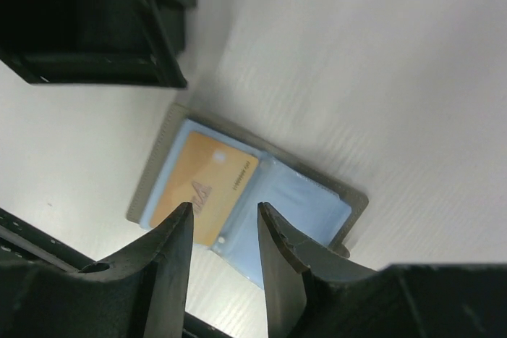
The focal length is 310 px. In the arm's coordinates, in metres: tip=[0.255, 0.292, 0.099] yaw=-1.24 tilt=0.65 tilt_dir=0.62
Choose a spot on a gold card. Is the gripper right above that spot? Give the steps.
Gold card: pixel (215, 168)
Where the gripper would land: (248, 167)
Error right in the picture ~ -0.023 m
Error up in the picture ~ 0.001 m
Picture right, in the arm's axes = (cos(yaw), sin(yaw)) = (cos(-1.24), sin(-1.24)) = (0.325, -0.946)
Picture up, in the arm's axes = (-sin(yaw), cos(yaw)) = (0.946, 0.325)
Move = error right * picture right + error up * picture up = -0.023 * (0.325, -0.946) + 0.001 * (0.946, 0.325) = (-0.007, 0.022) m
Target = tip + move = (0.255, 0.292) + (-0.007, 0.022) = (0.248, 0.314) m
Distance to move = sqrt((-0.007)**2 + 0.022**2) = 0.023 m
Lined up (within 0.02 m)? 0.023 >= 0.02, so no
